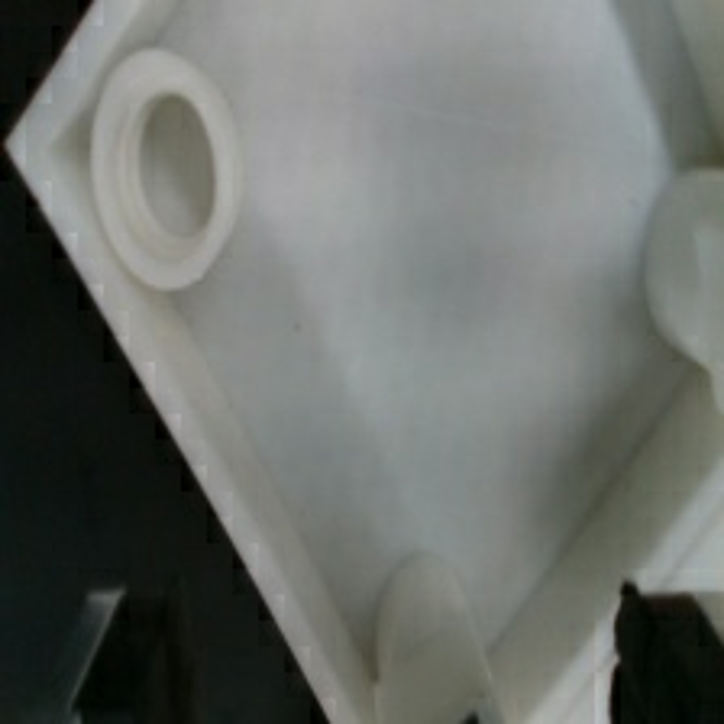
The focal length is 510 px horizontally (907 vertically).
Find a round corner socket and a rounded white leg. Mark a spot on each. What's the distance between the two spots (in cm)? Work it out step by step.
Round corner socket: at (163, 163), depth ≈ 15.0 cm
Rounded white leg: at (437, 631), depth ≈ 15.5 cm
Gap in the image plane ≈ 11.3 cm
Depth gap = 15.5 - 15.0 = 0.5 cm
Straight-line distance = √(gap in the image plane² + depth gap²) = √(11.3² + 0.5²) = 11.3 cm
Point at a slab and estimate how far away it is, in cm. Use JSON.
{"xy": [389, 324], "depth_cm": 16.4}
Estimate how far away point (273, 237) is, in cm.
15.6
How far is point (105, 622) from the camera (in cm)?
7.5
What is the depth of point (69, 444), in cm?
15.9
